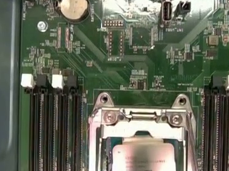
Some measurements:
Estimate depth: the green board at (x=134, y=45). Answer: about 6.9 in
In three-dimensional space, how far apart are the cpu at (x=143, y=157) and the green board at (x=134, y=45)? Answer: about 3.1 in
please estimate depth for the cpu at (x=143, y=157) Answer: about 6.6 in
How far does point (x=198, y=106) lie from the point of view of this shot? Answer: about 6.8 in
Camera-to-point (x=70, y=76) range? Answer: about 6.3 in
Quick one: depth of point (x=89, y=112)? Answer: about 7.0 in
How far is it from point (x=152, y=140) over to point (x=122, y=159)? Answer: about 1.0 in
